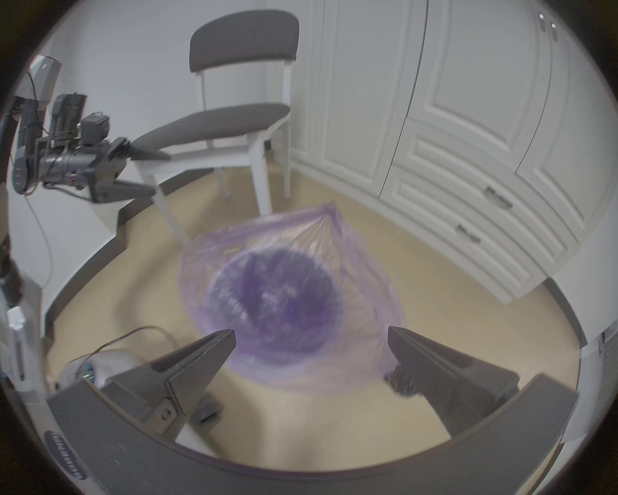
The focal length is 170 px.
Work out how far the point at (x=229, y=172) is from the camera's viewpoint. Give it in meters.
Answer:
Roughly 0.992 meters.
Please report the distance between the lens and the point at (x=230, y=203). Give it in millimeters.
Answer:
Roughly 781 millimeters from the viewpoint.
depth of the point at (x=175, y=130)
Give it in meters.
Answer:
Maybe 0.258 meters.
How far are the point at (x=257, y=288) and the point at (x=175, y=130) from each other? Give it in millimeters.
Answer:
412 millimeters or so.
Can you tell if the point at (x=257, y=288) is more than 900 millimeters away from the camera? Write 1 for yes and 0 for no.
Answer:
0
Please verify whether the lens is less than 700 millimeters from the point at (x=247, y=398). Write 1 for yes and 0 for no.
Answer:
1
